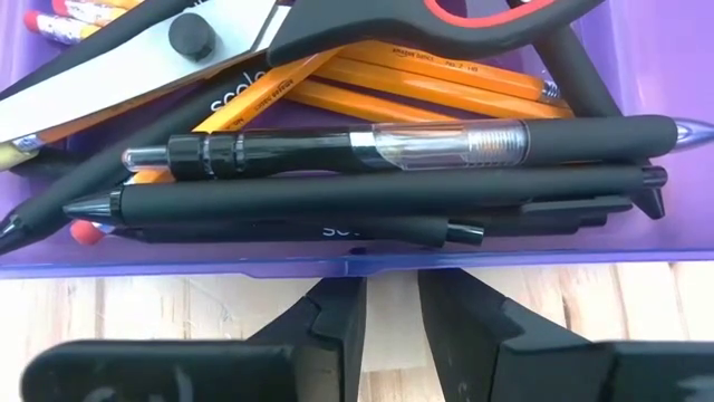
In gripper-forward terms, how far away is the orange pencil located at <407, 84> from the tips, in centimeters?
1.2
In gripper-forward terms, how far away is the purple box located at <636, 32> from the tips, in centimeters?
4.2
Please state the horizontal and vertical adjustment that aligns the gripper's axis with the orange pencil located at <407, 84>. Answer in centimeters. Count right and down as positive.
(0.3, -5.1)
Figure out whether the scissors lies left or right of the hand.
left
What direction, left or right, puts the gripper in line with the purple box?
right
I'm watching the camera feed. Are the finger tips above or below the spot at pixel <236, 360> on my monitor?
above
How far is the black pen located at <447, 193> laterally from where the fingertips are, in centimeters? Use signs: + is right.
1.0
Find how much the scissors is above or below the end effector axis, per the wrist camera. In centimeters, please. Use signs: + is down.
-6.4
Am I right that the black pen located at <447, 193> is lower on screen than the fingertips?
no
